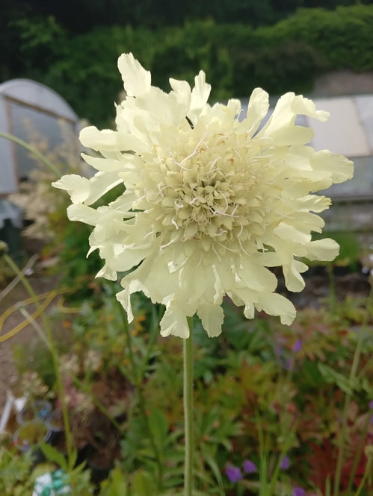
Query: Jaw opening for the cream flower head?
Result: Roughly 60 mm
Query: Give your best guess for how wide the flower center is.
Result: Roughly 25 mm
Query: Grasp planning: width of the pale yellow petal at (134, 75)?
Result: Roughly 6 mm
